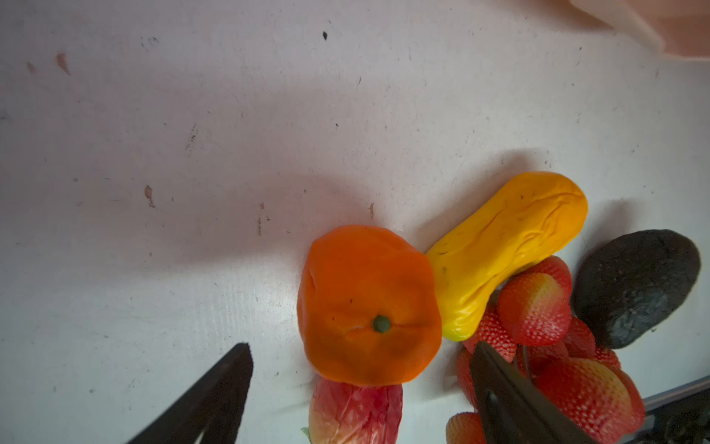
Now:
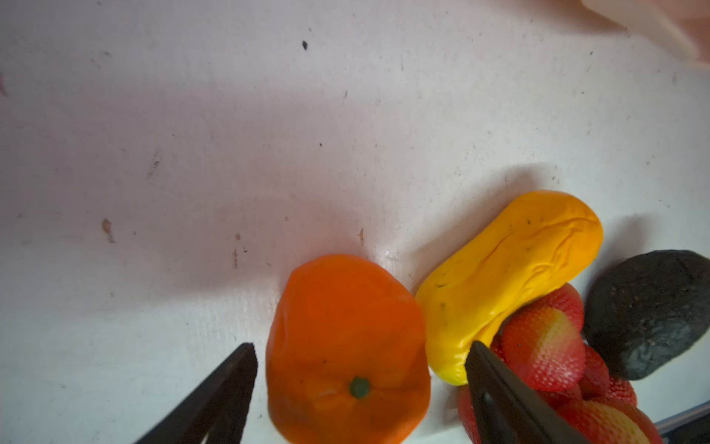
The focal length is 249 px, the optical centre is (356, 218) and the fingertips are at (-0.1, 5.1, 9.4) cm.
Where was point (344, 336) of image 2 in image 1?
[363, 279]
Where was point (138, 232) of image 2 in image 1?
[176, 198]
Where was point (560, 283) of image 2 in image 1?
[549, 251]
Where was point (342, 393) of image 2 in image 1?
[368, 329]
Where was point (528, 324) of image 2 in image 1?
[521, 286]
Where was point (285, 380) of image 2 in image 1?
[319, 320]
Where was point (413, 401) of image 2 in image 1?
[426, 336]
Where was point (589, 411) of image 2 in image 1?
[574, 364]
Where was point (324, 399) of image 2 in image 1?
[353, 332]
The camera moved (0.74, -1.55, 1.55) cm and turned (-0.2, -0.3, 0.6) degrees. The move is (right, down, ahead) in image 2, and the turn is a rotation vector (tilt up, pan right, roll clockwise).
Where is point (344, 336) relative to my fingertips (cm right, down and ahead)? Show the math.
In image 1: (363, 279)
Lens distortion: small
With the camera's turn undone = (363, 279) rotated by (0.2, 0.3, -0.6) degrees = (365, 278)
Shift in y = 278 − 336 = -58 px
Pixels from centre = 278 − 218 = 60 px
Depth = (focal length × move down − pixels from centre × move ahead) ÷ shift = (249 × (-1.55) − 60 × 1.55) ÷ (-58) = (-385.95 − 93) ÷ (-58) = -478.95 ÷ (-58) = 8.3 cm
Right of the camera ≈ -0.4 cm
Down from the camera ≈ 3.7 cm
Offset = (right, down, depth) − fingertips = (-0.4, 3.7, 8.3) − (-0.1, 5.1, 9.4) = (-0.3, -1.4, -1.1) cm
Would the fingertips close on that exact spot? maybe
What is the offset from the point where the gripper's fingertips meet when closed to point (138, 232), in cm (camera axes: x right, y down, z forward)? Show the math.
In image 1: (176, 198)
Lens distortion: small
With the camera's turn undone = (176, 198) rotated by (0.2, 0.3, -0.6) degrees = (178, 199)
Shift in x = 178 − 138 = 40 px
Pixels from centre = 178 − 356 = -178 px
Depth = (focal length × move right − pixels from centre × move ahead) ÷ shift = (249 × 0.74 − (-178) × 1.55) ÷ 40 = (184.26 − (-275.9)) ÷ 40 = 460.16 ÷ 40 = 11.5 cm
Right of the camera = (x − centre x) × depth ÷ focal length = (138 − 356) × 11.5 ÷ 249 = -10.1 cm
Down from the camera = (y − centre y) × depth ÷ focal length = (232 − 218) × 11.5 ÷ 249 = 0.6 cm
Offset = (right, down, depth) − fingertips = (-10.1, 0.6, 11.5) − (-0.1, 5.1, 9.4) = (-10.0, -4.5, 2.1) cm
Would the fingertips close on that exact spot? no
